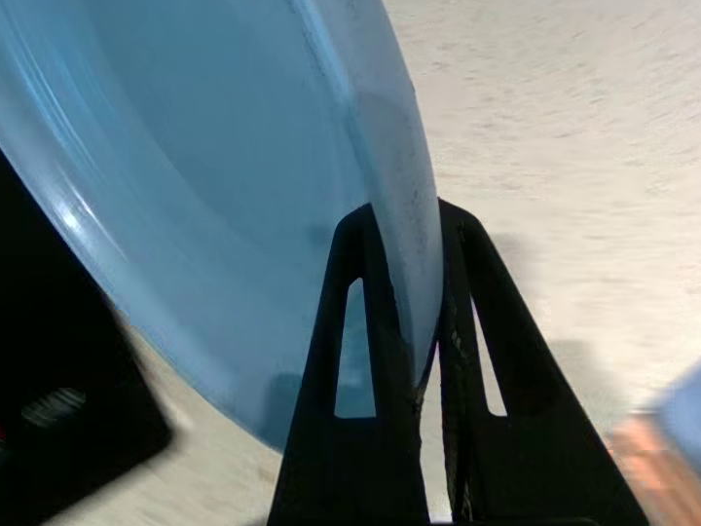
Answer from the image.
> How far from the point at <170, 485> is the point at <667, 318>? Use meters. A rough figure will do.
0.23 m.
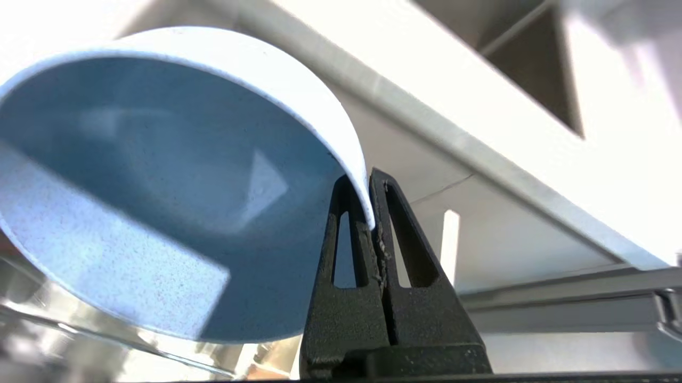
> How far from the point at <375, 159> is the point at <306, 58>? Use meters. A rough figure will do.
0.17 m.
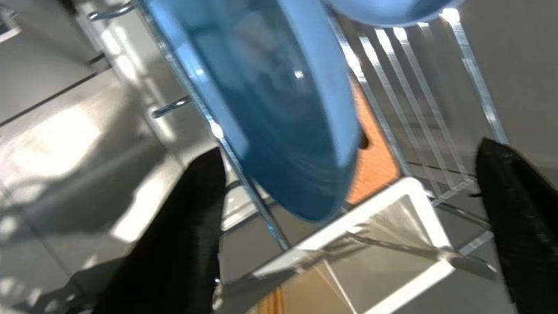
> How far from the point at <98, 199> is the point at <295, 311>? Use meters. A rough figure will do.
0.58 m.
